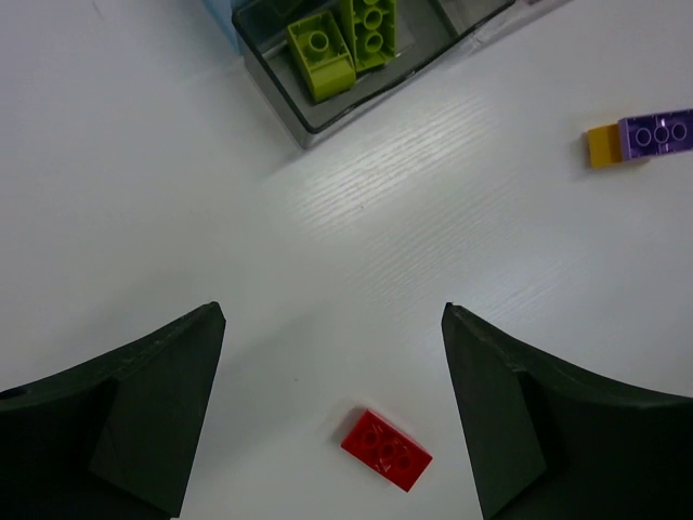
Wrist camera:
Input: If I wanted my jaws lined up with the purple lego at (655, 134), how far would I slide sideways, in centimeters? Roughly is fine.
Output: 24 centimeters to the right
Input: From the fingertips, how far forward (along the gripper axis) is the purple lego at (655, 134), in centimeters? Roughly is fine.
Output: 19 centimeters
